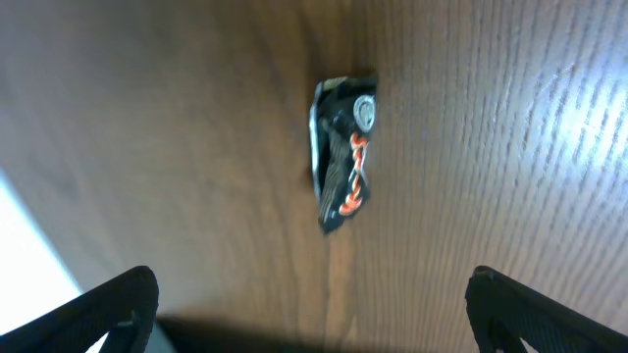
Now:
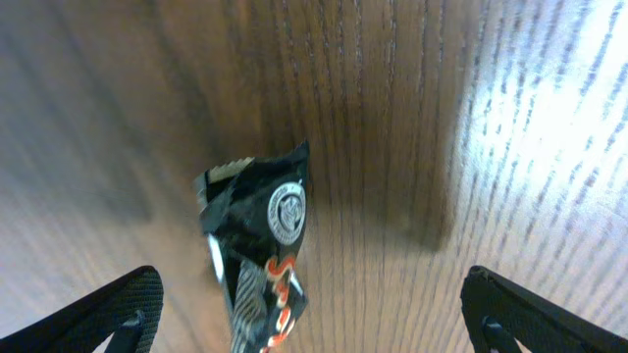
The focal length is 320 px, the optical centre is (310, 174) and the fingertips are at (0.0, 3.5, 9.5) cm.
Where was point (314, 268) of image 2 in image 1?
[376, 172]
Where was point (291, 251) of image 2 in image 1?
[366, 136]
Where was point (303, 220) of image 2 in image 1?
[373, 119]
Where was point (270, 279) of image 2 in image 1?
[352, 148]
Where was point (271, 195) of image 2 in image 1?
[355, 100]
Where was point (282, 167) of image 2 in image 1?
[362, 88]
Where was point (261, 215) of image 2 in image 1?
[350, 109]
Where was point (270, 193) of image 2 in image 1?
[355, 99]
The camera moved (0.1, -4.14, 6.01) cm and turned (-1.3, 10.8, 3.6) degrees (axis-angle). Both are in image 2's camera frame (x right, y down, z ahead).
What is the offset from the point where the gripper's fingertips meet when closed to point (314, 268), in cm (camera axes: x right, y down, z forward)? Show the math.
Same point in image 1: (376, 172)
Lens distortion: small
With the camera's turn undone = (376, 172) rotated by (1.3, -10.8, -3.6) degrees = (314, 163)
Shift in y = 163 - 268 = -105 px
Pixels from centre = 163 - 174 = -11 px
Depth = (focal length · move down - pixels from centre · move ahead) / shift = (320 · (-4.14) - (-11) · 6.01) / (-105) = (-1324.8 - (-66.11)) / (-105) = -1258.69 / (-105) = 12.0 cm
Right of the camera = (x - centre x) · depth / focal length = (314 - 310) · 12.0 / 320 = 0.1 cm
Down from the camera = (y - centre y) · depth / focal length = (268 - 174) · 12.0 / 320 = 3.5 cm
Offset = (right, down, depth) - fingertips = (0.1, 3.5, 12.0) - (0.0, 3.5, 9.5) = (0.1, 0.0, 2.5) cm
Would the fingertips close on that exact spot? no
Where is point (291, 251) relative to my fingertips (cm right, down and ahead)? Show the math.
Same point in image 1: (366, 136)
Lens distortion: small
With the camera's turn undone = (366, 136) rotated by (1.3, -10.8, -3.6) degrees = (303, 128)
Shift in y = 128 - 251 = -123 px
Pixels from centre = 128 - 174 = -46 px
Depth = (focal length · move down - pixels from centre · move ahead) / shift = (320 · (-4.14) - (-46) · 6.01) / (-123) = (-1324.8 - (-276.46)) / (-123) = -1048.34 / (-123) = 8.5 cm
Right of the camera = (x - centre x) · depth / focal length = (291 - 310) · 8.5 / 320 = -0.5 cm
Down from the camera = (y - centre y) · depth / focal length = (251 - 174) · 8.5 / 320 = 2.0 cm
Offset = (right, down, depth) - fingertips = (-0.5, 2.0, 8.5) - (0.0, 3.5, 9.5) = (-0.5, -1.5, -1.0) cm
Would the fingertips close on that exact spot? maybe
